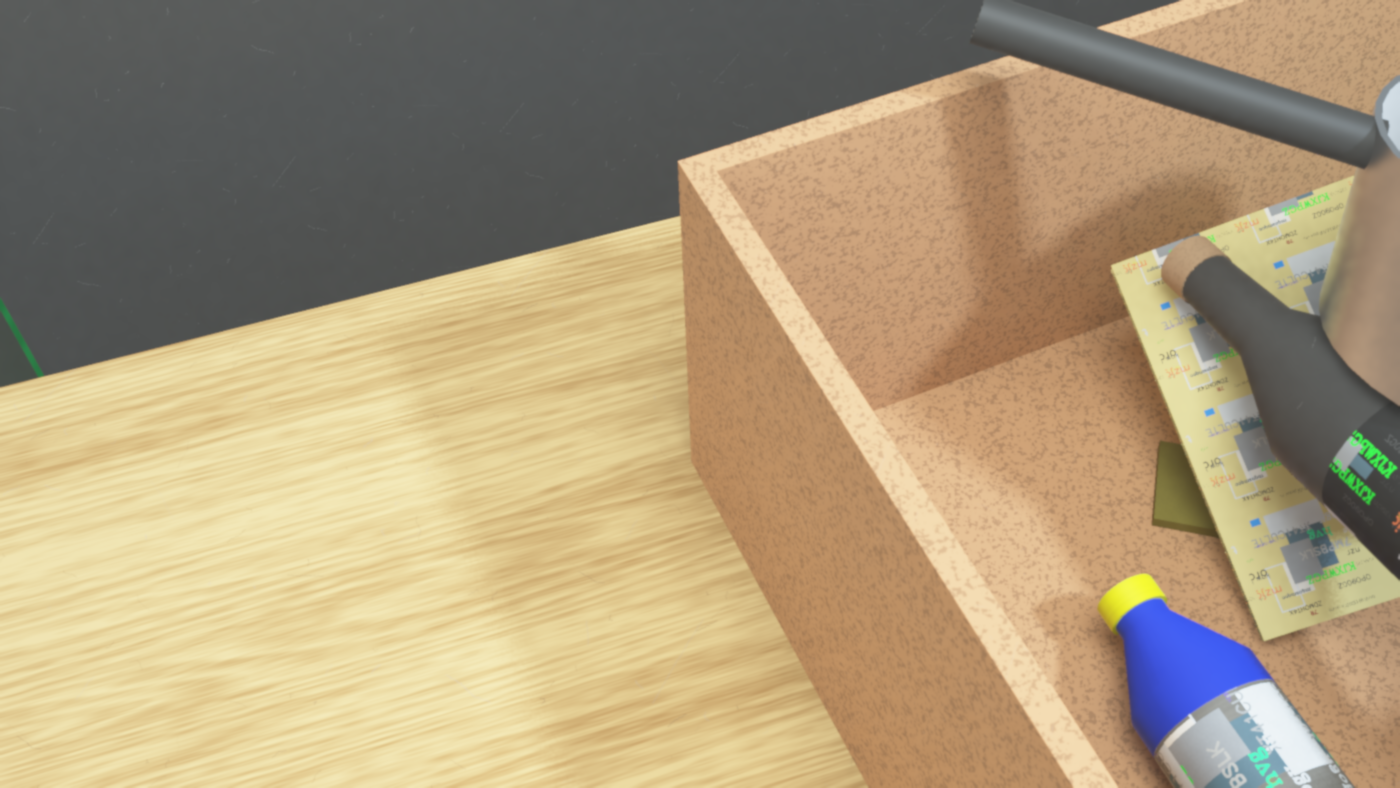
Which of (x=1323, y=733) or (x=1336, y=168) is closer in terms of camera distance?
(x=1323, y=733)

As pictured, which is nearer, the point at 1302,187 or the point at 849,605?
the point at 849,605

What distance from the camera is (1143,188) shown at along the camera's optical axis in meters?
0.804

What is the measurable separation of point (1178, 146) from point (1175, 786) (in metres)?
0.320

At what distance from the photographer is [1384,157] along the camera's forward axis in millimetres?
617

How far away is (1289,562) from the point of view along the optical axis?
0.754 metres

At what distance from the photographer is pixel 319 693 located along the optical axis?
756 millimetres

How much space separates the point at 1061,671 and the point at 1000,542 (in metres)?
0.077

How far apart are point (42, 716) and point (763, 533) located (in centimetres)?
36.2

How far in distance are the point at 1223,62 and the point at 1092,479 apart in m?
0.223

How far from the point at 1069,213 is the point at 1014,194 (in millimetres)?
47

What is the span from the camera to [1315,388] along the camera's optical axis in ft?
2.196

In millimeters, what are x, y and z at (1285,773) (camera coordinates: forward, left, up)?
(649, -246, -159)

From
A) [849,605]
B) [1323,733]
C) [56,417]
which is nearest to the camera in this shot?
[849,605]

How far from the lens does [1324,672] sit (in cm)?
74.8

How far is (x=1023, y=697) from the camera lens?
1.655 feet

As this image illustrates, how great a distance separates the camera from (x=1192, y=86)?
634 mm

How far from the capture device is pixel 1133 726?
27.94 inches

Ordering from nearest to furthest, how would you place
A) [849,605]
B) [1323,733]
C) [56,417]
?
[849,605]
[1323,733]
[56,417]

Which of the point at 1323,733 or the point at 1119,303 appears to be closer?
the point at 1323,733

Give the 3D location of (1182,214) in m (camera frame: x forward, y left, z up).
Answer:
(0.837, -0.261, 0.097)

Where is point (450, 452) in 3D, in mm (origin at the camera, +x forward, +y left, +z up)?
(846, 136, -32)

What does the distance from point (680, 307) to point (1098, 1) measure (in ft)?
1.647
